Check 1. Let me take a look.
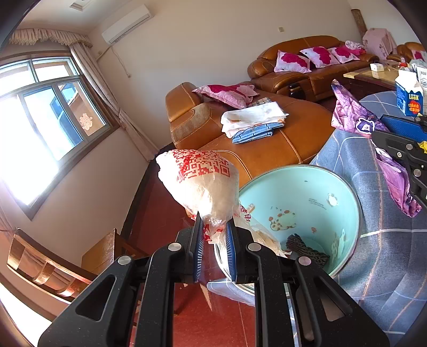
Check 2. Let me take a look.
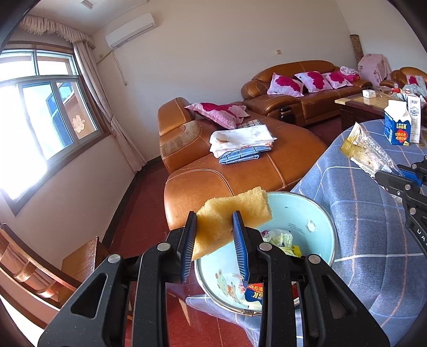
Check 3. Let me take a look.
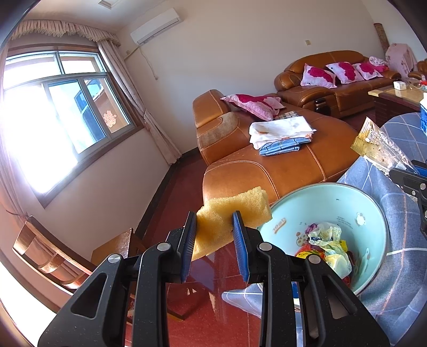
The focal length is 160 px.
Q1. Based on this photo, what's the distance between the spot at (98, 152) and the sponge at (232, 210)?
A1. 165 centimetres

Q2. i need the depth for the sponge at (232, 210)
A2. 12 centimetres

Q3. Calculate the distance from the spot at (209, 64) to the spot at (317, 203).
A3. 251 centimetres

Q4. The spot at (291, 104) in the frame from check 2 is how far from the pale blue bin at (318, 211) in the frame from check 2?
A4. 177 centimetres

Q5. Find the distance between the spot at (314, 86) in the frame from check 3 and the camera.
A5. 148 centimetres

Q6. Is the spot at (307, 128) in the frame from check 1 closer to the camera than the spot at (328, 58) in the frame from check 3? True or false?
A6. true

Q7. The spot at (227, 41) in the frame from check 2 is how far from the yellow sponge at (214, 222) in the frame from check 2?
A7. 283 centimetres

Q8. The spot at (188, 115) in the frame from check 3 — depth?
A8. 245 centimetres

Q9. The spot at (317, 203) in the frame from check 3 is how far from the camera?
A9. 27 centimetres

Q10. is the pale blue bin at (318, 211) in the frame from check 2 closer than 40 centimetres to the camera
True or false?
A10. true

